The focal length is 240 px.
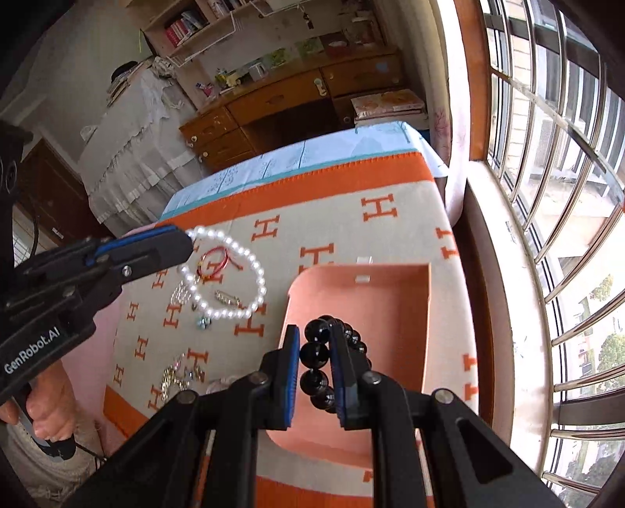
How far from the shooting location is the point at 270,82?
811 millimetres

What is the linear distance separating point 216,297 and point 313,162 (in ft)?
0.96

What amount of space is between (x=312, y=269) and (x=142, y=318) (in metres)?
0.39

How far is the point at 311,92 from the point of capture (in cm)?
84.3

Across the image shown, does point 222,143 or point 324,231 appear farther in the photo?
point 222,143

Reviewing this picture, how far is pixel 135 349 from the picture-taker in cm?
35.1

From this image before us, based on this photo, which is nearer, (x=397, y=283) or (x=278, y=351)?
(x=278, y=351)

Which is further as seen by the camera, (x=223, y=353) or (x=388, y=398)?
(x=223, y=353)

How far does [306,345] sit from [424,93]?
0.97 m

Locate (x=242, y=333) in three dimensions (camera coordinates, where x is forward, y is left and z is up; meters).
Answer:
(0.284, 0.089, -0.080)

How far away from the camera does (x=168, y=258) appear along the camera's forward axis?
106mm

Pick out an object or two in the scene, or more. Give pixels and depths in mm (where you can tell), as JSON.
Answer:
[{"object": "pin", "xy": [227, 299], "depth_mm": 320}, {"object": "black bead bracelet", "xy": [315, 352]}, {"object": "pearl bracelet", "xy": [263, 287]}]

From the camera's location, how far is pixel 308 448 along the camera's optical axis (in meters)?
0.17

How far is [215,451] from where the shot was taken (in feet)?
0.15

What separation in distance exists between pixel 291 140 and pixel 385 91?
690mm

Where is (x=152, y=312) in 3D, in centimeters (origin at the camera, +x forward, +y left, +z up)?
(38.0, 30.9, -8.3)

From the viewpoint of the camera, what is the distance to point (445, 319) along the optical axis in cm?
20.6

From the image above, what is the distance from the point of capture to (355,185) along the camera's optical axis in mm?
341
